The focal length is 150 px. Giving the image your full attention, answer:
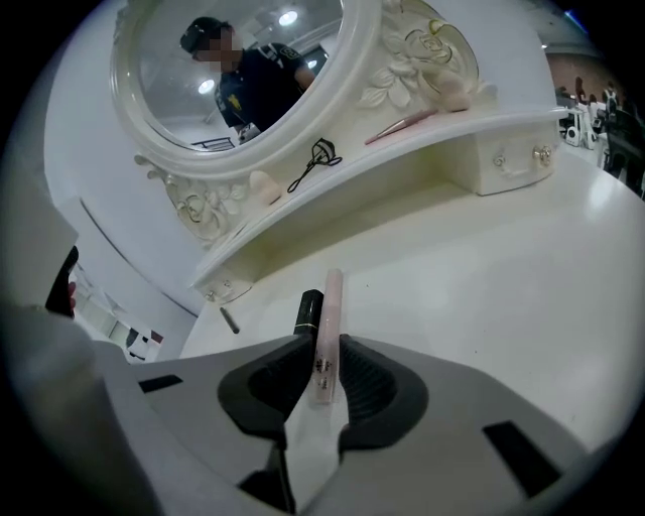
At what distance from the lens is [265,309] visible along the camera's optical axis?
0.680 ft

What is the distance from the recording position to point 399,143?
103mm

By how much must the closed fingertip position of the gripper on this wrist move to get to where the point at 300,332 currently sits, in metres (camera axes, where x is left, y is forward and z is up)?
(0.016, 0.023, -0.013)

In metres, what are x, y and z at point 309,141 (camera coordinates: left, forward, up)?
(0.025, 0.192, 0.174)

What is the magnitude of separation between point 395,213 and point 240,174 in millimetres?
257

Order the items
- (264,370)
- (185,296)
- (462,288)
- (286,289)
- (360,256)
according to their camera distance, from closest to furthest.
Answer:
(264,370)
(462,288)
(360,256)
(286,289)
(185,296)

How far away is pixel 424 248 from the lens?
0.132 metres

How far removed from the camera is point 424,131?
0.313 ft

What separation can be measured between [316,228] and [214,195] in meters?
0.230

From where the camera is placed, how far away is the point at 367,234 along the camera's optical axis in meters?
0.196

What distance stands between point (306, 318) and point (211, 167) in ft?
0.987

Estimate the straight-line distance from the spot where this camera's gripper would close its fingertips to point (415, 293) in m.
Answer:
0.083

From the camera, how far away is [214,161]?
0.205m

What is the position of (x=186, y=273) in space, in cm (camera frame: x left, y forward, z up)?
(61.8, 53.5, -6.3)

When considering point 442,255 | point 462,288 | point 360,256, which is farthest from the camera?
point 360,256

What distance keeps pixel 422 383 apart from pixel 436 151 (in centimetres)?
26.4

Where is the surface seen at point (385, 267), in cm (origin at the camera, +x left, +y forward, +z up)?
(-5.8, 14.5, -0.8)

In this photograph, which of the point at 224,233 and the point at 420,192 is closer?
the point at 420,192

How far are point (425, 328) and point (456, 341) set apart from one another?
0.074ft

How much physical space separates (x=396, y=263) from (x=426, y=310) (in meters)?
0.056

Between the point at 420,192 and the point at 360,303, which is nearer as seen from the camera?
the point at 360,303

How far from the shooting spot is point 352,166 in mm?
125

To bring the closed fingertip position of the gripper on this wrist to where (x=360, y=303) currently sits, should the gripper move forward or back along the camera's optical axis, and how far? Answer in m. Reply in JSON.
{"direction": "forward", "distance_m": 0.027}

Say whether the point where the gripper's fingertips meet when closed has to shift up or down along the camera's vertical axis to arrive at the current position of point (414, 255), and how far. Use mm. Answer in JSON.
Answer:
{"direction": "up", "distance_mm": 57}

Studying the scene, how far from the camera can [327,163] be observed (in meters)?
0.174

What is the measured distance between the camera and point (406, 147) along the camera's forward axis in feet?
0.334
